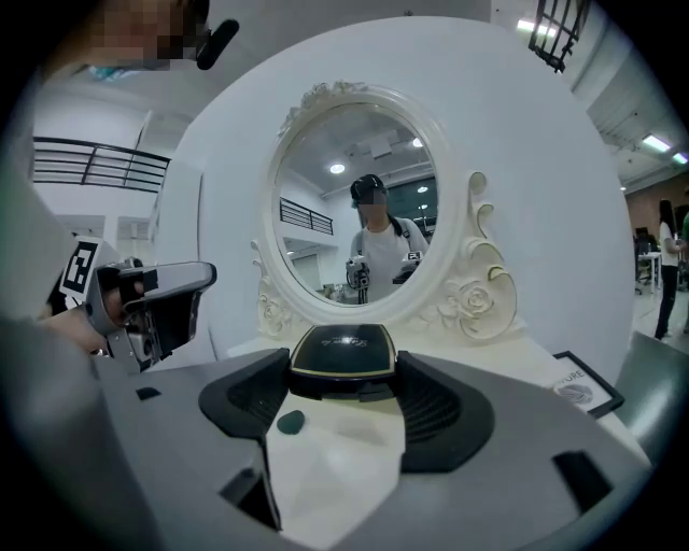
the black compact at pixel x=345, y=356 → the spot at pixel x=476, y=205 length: 32 cm.
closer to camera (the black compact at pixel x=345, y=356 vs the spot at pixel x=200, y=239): The black compact at pixel x=345, y=356.
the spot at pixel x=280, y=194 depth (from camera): 49 cm.
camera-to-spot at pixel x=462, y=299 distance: 25 cm.
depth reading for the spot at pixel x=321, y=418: 25 cm.
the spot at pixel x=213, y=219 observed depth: 69 cm.
